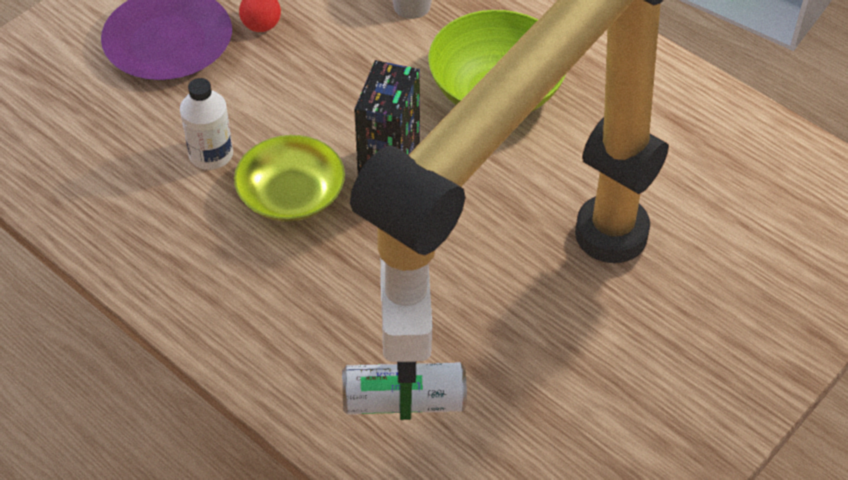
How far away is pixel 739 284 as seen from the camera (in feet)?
6.070

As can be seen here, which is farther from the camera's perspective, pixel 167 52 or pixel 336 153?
pixel 167 52

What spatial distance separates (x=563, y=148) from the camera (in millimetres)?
1993

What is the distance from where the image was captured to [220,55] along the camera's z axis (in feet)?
6.805

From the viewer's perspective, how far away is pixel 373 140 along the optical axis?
1850 millimetres

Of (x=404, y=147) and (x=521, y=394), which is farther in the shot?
(x=404, y=147)

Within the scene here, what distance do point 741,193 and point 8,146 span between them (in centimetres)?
101.1

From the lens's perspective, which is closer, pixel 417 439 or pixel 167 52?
pixel 417 439

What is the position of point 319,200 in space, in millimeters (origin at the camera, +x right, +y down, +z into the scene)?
(-140, -53, 1927)

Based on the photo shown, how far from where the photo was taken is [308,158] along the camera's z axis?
77.27 inches

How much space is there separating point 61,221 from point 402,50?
555mm

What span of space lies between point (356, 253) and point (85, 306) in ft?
3.073

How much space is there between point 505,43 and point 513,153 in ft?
0.633

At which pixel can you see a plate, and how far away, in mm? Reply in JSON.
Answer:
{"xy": [166, 37], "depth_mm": 2120}

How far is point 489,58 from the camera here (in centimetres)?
208.7

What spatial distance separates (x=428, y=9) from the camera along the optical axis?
2.155m

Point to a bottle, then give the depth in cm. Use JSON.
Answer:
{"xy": [206, 126], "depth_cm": 190.0}

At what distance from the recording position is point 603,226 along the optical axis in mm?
1846

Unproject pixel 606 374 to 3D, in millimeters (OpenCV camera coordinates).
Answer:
(225, 166, 1765)
